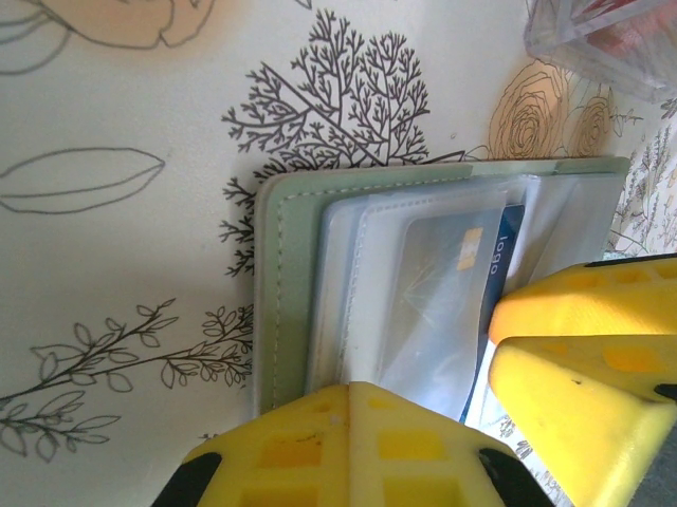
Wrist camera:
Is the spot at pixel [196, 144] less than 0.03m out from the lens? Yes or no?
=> no
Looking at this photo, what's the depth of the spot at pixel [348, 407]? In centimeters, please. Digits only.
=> 7.9
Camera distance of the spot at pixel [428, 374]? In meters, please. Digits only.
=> 0.115
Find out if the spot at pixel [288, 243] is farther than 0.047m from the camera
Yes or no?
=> yes
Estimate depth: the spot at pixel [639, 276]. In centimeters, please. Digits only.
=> 12.2
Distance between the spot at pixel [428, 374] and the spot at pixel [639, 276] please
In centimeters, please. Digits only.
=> 7.0
